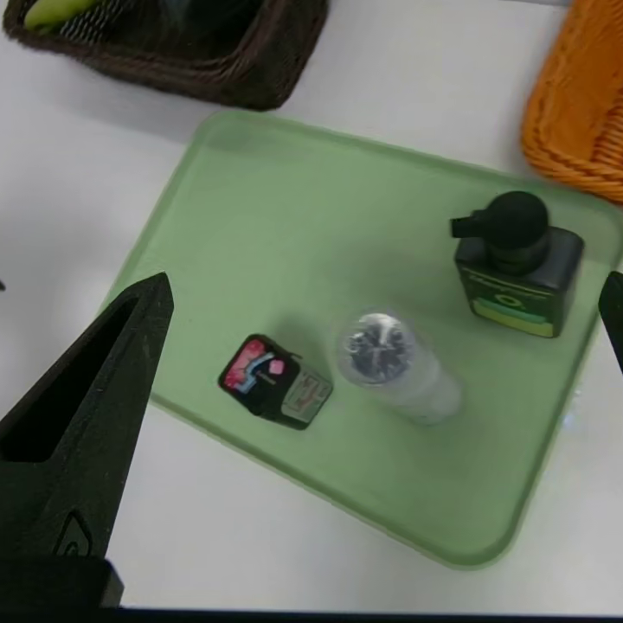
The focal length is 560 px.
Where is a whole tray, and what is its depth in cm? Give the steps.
Pixel: (314, 226)
Edges: (287, 476), (416, 152)
Span in the image = √((416 - 287)² + (476 - 152)²) = 349 px
True span ≈ 27.0 cm
Distance = focal length × true span / span in the image = 560 × 27.0 / 349 = 43.3 cm
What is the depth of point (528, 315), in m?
0.34
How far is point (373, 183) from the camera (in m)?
0.46
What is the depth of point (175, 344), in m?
0.47
